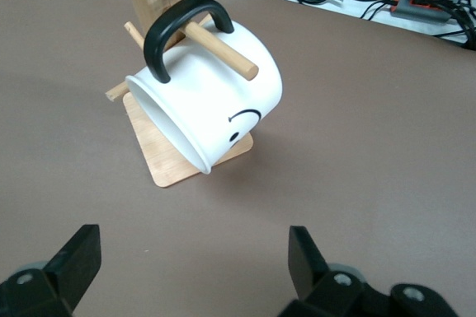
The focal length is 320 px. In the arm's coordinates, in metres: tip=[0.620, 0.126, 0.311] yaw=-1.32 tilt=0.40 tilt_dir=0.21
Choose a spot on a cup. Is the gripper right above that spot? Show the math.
Cup: at (201, 104)
Going straight down, the gripper lands at: (205, 231)
Error right in the image ≈ 0.004 m
Error up in the image ≈ 0.084 m
Image right, in the arm's axes = (cos(yaw), sin(yaw)) = (cos(-1.32), sin(-1.32)) = (0.248, -0.969)
Image up, in the arm's axes = (-sin(yaw), cos(yaw)) = (0.969, 0.248)
Move = error right × image right + error up × image up = 0.004 × (0.248, -0.969) + 0.084 × (0.969, 0.248) = (0.082, 0.017) m
Target = tip + move = (0.620, 0.126) + (0.082, 0.017) = (0.702, 0.143) m
Length of the move = √(0.082² + 0.017²) = 0.084 m
Lined up (within 0.02 m)? 0.084 ≥ 0.02, so no
